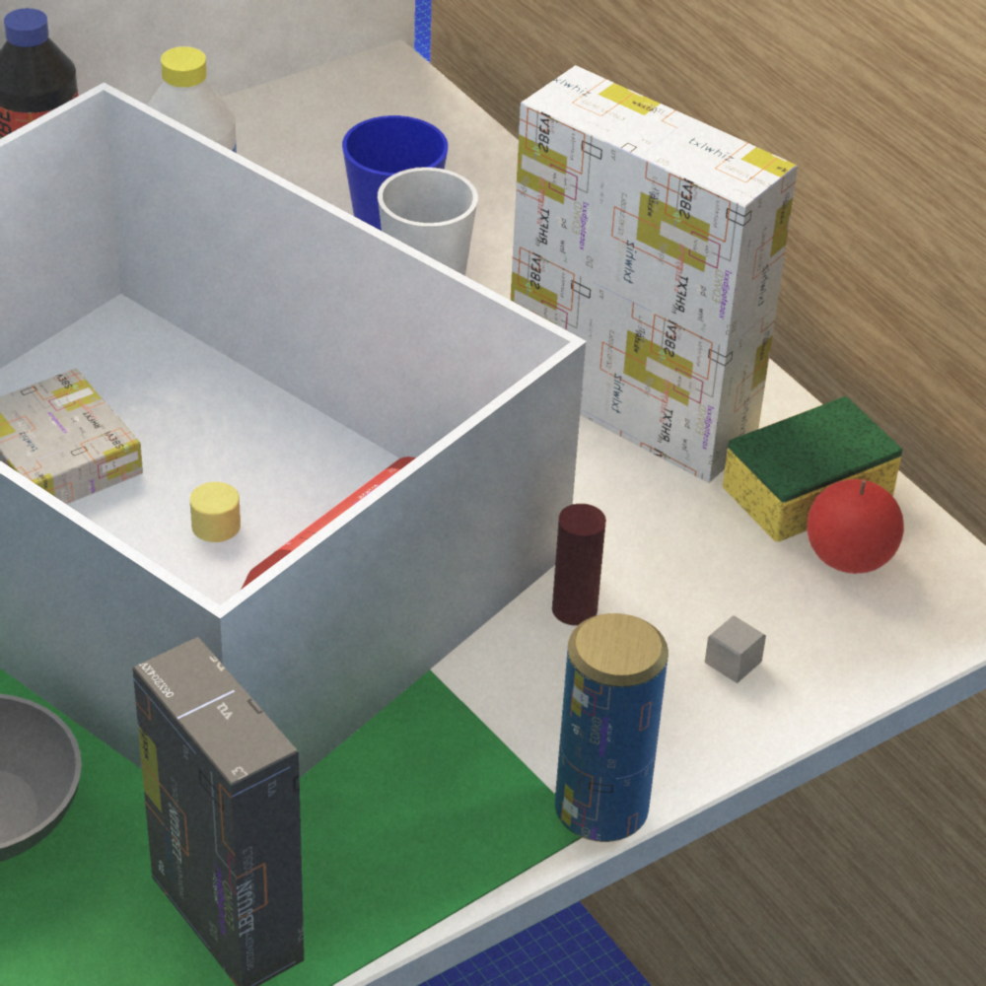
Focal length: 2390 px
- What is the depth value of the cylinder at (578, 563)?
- It's roughly 1.41 meters from the lens.
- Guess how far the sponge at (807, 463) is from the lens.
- Close to 1.51 meters.
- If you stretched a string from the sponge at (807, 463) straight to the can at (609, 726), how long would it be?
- About 0.32 meters, straight-line.
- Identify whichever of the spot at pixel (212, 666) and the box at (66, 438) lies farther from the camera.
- That's the box at (66, 438).
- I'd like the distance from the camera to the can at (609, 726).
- Close to 1.25 meters.
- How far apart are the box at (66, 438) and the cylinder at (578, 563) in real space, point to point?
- Just about 0.34 meters.
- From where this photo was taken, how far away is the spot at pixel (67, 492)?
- Estimated at 1.50 meters.
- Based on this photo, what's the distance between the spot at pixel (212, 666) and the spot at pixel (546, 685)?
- Best guess: 0.29 meters.
